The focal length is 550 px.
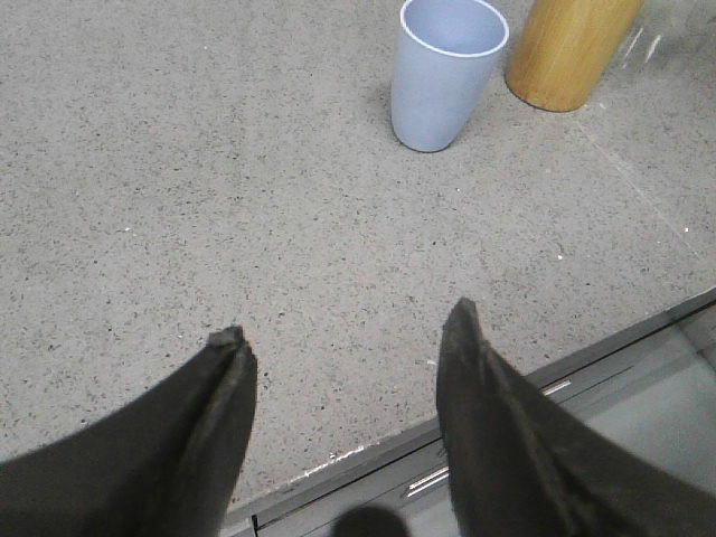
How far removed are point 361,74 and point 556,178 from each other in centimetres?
19.8

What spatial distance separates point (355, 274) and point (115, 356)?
15.9 centimetres

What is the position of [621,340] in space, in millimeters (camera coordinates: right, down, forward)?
(191, 71, 402)

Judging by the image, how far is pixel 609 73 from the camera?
550 millimetres

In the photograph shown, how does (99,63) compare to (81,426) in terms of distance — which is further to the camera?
(99,63)

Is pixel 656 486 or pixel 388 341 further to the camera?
pixel 388 341

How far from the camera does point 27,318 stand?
0.34 metres

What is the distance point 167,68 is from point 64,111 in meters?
0.09

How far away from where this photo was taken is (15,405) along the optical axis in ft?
1.02

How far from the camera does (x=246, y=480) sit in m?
0.30

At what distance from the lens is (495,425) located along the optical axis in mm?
91

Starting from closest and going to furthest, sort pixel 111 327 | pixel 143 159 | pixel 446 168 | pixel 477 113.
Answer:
pixel 111 327, pixel 143 159, pixel 446 168, pixel 477 113

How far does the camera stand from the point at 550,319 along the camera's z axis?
1.247 feet

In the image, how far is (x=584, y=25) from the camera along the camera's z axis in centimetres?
44.1

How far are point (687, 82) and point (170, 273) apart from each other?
525 millimetres

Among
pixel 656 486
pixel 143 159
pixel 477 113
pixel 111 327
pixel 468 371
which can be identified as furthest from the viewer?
pixel 477 113

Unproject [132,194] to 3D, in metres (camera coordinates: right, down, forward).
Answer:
(-0.165, -0.036, 0.403)

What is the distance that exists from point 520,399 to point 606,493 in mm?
23

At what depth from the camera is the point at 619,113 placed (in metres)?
0.52

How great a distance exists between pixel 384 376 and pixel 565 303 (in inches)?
5.64

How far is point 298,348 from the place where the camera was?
0.35 metres

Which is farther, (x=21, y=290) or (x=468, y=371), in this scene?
(x=21, y=290)

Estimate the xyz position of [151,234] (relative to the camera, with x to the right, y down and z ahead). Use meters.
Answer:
(-0.145, -0.006, 0.385)
